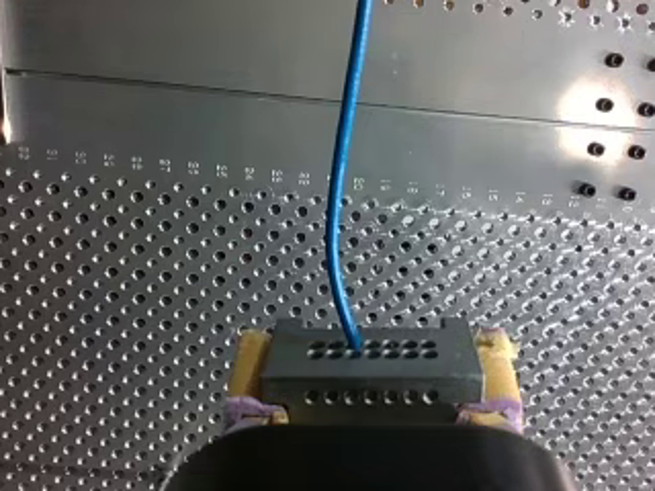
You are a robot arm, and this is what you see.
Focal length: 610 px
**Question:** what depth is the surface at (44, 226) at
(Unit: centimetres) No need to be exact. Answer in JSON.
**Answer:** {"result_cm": 47}

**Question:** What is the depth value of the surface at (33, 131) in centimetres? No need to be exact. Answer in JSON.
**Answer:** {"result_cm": 45}

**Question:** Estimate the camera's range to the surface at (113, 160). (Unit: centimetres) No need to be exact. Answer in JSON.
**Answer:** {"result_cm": 45}

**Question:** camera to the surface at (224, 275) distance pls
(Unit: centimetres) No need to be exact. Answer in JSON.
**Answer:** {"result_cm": 47}

